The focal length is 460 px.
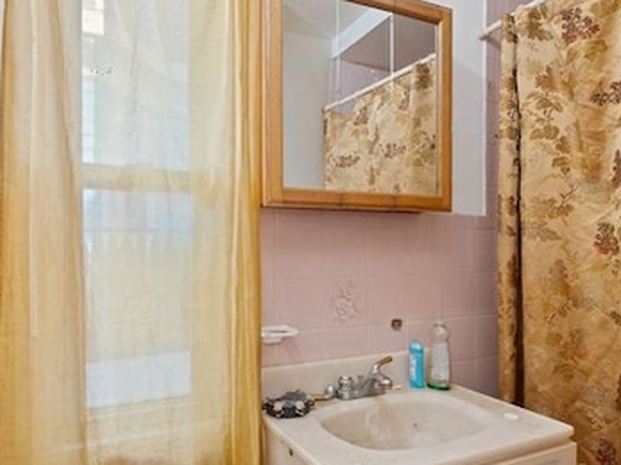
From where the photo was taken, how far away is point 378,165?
1.34 meters

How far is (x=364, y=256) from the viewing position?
1.38m

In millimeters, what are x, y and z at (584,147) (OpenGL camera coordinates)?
(755, 231, -1333)

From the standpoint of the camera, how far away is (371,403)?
1.24m

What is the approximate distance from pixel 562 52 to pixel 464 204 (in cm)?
51

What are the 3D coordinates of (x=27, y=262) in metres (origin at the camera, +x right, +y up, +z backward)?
(-0.56, -0.06, -0.88)

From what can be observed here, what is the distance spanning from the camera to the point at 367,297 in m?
1.38

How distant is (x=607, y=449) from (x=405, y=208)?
2.79 feet

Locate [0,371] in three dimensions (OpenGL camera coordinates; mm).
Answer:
(-601, -270, -853)

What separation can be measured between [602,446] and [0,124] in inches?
64.9

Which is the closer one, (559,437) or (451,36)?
(559,437)

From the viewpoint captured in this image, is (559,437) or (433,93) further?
(433,93)

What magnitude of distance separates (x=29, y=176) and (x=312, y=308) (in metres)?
0.76

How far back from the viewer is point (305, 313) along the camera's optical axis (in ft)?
4.21

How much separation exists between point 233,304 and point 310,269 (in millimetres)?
308

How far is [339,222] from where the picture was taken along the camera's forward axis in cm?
134

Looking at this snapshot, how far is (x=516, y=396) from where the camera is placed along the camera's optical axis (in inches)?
57.7

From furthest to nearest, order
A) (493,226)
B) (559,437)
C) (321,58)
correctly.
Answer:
(493,226)
(321,58)
(559,437)

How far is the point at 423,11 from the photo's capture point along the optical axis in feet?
4.54

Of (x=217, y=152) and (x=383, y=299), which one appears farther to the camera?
(x=383, y=299)

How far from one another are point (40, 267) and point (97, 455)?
406 mm

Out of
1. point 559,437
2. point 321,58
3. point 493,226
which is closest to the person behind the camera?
point 559,437

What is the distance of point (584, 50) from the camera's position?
1340 mm
